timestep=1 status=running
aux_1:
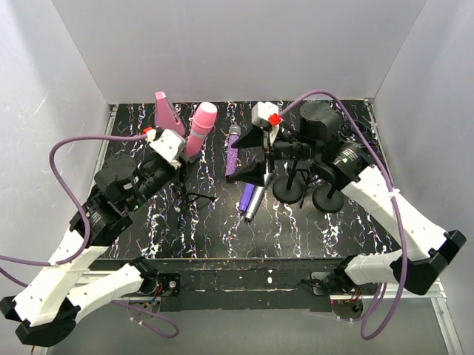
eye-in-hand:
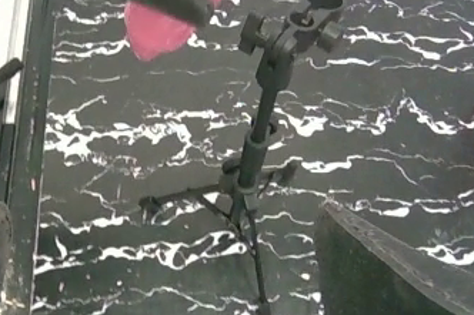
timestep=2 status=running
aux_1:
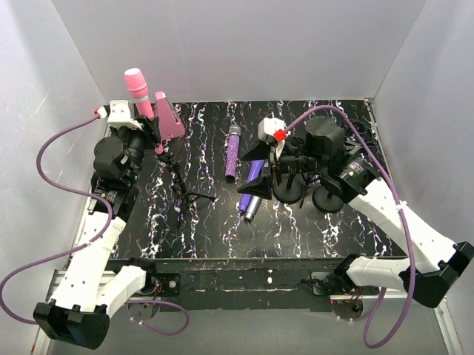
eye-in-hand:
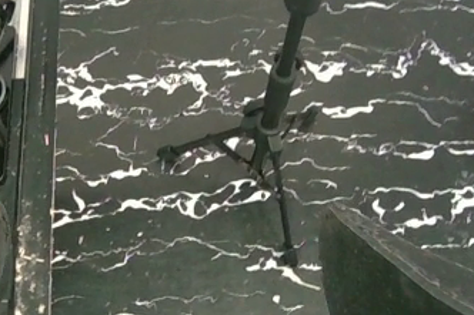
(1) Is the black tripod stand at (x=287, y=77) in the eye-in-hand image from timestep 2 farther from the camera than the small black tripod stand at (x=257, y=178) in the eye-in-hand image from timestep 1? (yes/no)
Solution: no
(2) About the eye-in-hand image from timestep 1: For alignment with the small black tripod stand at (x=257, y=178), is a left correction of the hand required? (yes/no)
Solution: no
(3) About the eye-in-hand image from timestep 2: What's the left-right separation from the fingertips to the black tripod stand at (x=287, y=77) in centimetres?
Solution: right: 8.8 cm
